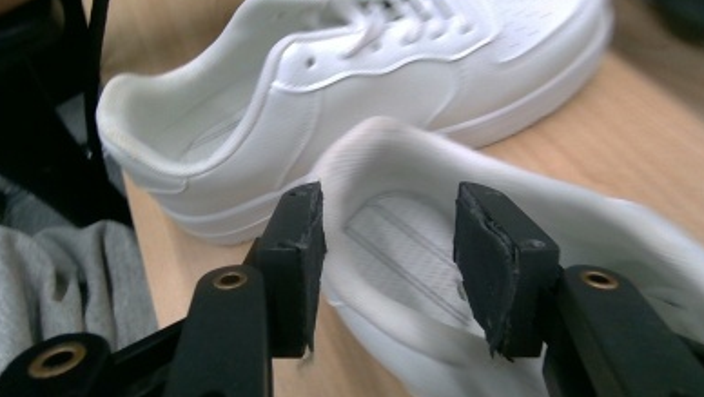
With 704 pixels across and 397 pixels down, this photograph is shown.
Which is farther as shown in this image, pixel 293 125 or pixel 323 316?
pixel 323 316

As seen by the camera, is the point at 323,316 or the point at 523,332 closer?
the point at 523,332

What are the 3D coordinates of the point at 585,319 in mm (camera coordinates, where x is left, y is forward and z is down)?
(-36, 60, 19)

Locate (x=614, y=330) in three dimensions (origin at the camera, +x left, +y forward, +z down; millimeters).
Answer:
(-38, 57, 19)

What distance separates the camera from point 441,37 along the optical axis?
0.181m

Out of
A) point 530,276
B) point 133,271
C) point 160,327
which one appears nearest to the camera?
point 530,276

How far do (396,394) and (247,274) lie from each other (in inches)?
5.81

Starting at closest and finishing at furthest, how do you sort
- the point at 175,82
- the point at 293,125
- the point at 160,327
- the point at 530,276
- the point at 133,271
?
the point at 530,276 → the point at 293,125 → the point at 175,82 → the point at 160,327 → the point at 133,271

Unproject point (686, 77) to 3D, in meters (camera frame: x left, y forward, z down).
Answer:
(-0.194, 0.223, -0.071)

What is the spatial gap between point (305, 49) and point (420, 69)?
5.5 centimetres

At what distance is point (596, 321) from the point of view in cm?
5.9

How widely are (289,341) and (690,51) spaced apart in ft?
0.938

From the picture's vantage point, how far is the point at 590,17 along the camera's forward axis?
0.196 metres

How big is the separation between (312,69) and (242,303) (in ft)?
0.396

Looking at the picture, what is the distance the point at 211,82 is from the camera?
21.6cm

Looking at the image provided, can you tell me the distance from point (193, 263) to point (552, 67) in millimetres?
234

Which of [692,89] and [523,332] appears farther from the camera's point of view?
[692,89]

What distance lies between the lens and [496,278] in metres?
0.079

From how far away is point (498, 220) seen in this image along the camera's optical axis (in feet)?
0.269

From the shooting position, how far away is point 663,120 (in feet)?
0.706

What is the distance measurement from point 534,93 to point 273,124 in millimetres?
138

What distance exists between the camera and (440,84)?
0.188 meters

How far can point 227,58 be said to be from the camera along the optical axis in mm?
207
